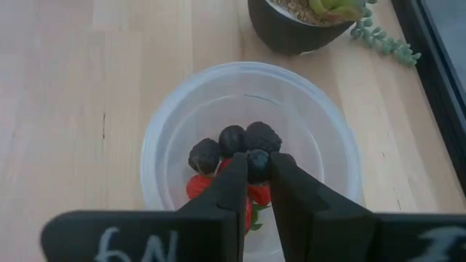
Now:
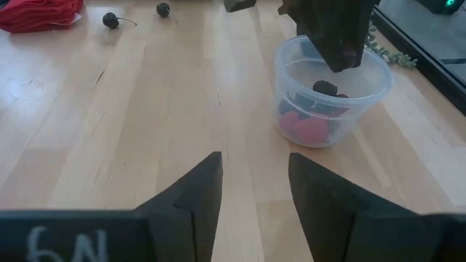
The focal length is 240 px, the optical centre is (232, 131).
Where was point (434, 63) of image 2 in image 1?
[441, 68]
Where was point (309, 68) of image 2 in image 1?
[240, 103]
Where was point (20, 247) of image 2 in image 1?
on the gripper
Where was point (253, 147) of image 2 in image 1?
hidden
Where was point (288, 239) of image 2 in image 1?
out of view
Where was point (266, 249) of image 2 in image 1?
out of view
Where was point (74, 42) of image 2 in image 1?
out of view
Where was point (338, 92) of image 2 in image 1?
[285, 143]
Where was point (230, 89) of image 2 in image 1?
[125, 103]
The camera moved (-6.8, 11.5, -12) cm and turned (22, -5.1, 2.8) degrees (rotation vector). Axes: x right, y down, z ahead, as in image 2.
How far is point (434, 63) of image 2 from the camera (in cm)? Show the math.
In image 1: (441, 68)
Lens distortion: small
With the camera's turn undone = (441, 68) rotated by (-22, 5.1, -2.8) degrees = (472, 149)
Disparity in y = 149 - 63 = 86 px
Pixels from centre = 149 - 131 = 18 px
Depth = (focal length * move down - pixels from centre * move ahead) / disparity = (240 * 11.5 - 18 * (-12)) / 86 = (2760 - (-216)) / 86 = 2976 / 86 = 34.6 cm
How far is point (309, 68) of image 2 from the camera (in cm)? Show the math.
In image 1: (240, 103)
Lens distortion: small
With the camera's turn undone = (240, 103) rotated by (-22, 5.1, -2.8) degrees = (263, 196)
Disparity in y = 196 - 68 = 128 px
Pixels from centre = 196 - 131 = 65 px
Depth = (focal length * move down - pixels from centre * move ahead) / disparity = (240 * 11.5 - 65 * (-12)) / 128 = (2760 - (-780)) / 128 = 3540 / 128 = 27.7 cm
